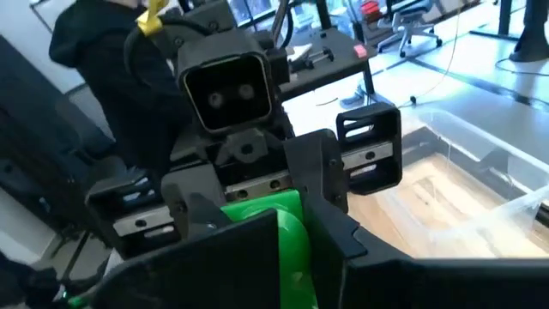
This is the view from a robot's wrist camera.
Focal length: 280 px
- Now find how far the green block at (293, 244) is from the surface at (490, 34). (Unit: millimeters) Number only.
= 3704
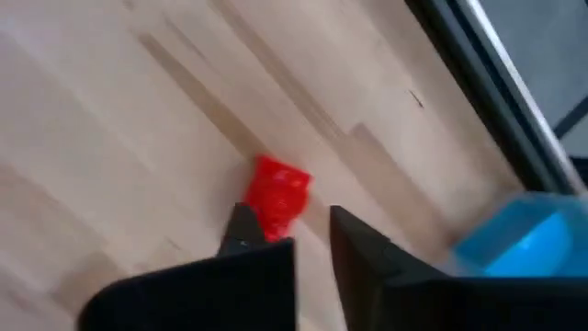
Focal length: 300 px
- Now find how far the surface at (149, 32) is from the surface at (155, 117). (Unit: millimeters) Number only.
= 46
